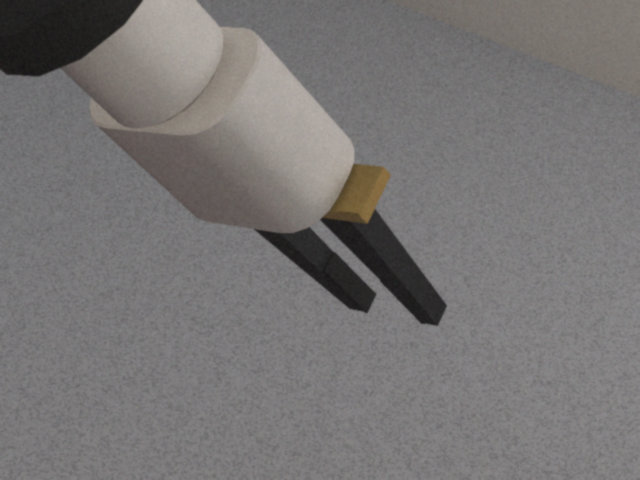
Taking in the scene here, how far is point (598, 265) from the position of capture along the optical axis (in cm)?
266.2

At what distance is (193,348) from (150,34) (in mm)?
1998

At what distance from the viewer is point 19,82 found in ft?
10.51

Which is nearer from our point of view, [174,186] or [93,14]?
[93,14]

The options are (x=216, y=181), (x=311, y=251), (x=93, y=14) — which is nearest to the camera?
(x=93, y=14)

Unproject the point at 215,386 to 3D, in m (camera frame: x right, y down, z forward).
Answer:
(-0.169, 0.237, 2.317)

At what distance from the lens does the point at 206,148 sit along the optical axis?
444mm

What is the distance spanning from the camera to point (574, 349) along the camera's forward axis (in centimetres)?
243.8

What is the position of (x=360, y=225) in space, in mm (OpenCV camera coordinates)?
(14, -5, 492)

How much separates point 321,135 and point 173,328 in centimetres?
200.4

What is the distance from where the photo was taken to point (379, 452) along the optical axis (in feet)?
7.20

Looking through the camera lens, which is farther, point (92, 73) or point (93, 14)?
point (92, 73)

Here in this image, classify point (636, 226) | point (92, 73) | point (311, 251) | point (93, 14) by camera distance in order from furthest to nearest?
point (636, 226) → point (311, 251) → point (92, 73) → point (93, 14)

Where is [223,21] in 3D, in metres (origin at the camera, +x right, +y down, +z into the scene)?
(-0.237, -0.537, 3.523)

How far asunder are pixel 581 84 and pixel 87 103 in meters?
1.12

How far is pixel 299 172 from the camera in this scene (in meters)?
0.46

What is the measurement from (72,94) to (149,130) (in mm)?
2771

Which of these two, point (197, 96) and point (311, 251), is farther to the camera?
point (311, 251)

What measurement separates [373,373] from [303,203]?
191.0 cm

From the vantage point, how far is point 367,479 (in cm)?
214.3

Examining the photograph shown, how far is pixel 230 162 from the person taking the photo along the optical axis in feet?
1.47

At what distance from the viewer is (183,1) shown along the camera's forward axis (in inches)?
17.10

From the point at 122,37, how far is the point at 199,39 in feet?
0.09
